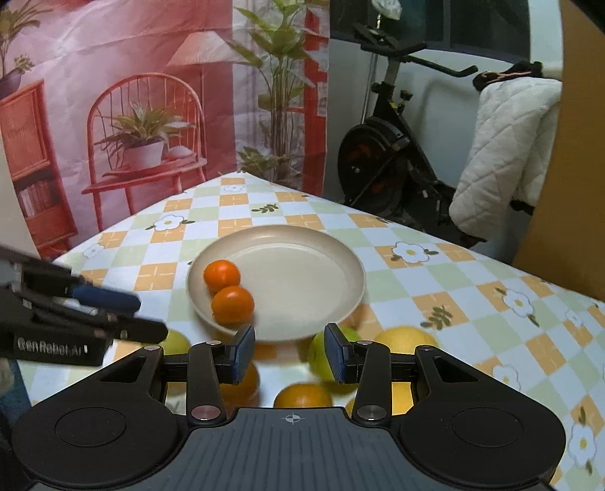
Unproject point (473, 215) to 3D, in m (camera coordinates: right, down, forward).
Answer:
(0.499, -0.134, 0.646)

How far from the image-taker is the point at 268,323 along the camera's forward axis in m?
0.277

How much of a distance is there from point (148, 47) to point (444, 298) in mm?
1011

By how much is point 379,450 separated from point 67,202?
1082mm

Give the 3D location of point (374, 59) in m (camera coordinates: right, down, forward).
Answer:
(0.480, -1.167, 1.243)

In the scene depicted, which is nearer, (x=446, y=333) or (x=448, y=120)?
(x=446, y=333)

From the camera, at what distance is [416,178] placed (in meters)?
0.833

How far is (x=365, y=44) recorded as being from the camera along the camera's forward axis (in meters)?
0.779

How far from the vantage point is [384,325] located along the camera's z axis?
0.278 m

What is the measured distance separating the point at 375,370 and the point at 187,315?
0.822 ft

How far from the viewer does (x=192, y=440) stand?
0.048 metres

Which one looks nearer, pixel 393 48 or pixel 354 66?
pixel 393 48

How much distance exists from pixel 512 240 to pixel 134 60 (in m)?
1.492

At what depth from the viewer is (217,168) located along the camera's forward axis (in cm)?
97.4

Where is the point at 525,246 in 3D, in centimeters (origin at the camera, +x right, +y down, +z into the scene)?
(50.9, -4.1, 45.5)

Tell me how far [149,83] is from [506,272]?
104.5 centimetres

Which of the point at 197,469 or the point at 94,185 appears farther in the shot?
the point at 94,185

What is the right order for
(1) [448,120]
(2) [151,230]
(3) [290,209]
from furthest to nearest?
(1) [448,120], (3) [290,209], (2) [151,230]

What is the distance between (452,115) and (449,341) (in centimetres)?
123.4

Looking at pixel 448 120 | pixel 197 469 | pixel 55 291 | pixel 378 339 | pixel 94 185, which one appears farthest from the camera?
pixel 448 120

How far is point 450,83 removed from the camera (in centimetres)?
94.2

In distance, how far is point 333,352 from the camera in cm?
11.4

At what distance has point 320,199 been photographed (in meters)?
0.540
